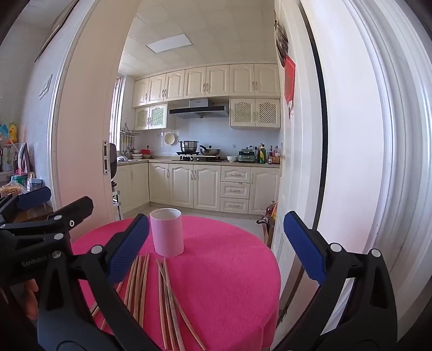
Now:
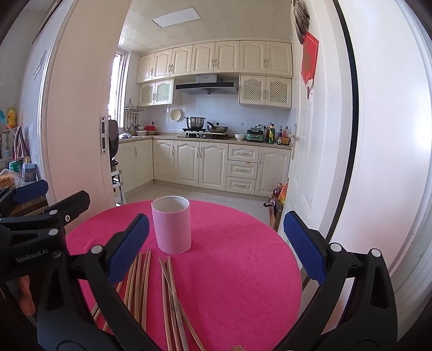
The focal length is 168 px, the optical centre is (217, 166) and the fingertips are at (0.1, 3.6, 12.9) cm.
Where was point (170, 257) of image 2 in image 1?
[165, 258]
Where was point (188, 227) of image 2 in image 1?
[181, 233]
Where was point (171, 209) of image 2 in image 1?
[166, 218]
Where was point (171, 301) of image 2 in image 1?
[165, 290]
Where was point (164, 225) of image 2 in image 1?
[160, 231]
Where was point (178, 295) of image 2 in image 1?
[172, 287]
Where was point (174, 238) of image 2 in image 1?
[169, 242]
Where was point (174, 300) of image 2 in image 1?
[168, 289]
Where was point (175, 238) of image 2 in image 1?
[169, 243]
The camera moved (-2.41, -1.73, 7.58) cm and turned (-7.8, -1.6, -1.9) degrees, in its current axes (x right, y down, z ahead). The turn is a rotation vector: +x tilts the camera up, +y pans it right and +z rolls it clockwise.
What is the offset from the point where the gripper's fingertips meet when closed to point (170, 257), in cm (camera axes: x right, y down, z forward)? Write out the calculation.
Match in image 1: (165, 258)
Lens distortion: too large to triangulate
Depth ~ 30.2 cm
Right of the camera ~ -9.7 cm
Down from the camera ~ 19.0 cm
From the fingertips = (right, down, depth) - fingertips = (-9.7, 19.0, 30.2) - (0.1, 3.6, 12.9) = (-9.8, 15.4, 17.3) cm
Is that point where the fingertips would close? no
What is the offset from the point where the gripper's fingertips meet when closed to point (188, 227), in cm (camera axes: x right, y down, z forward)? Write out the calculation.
Match in image 1: (181, 233)
Lens distortion: too large to triangulate
Depth ~ 32.8 cm
Right of the camera ~ -6.0 cm
Down from the camera ~ 12.7 cm
From the fingertips = (right, down, depth) - fingertips = (-6.0, 12.7, 32.8) - (0.1, 3.6, 12.9) = (-6.1, 9.1, 19.9) cm
Is that point where the fingertips would close? no
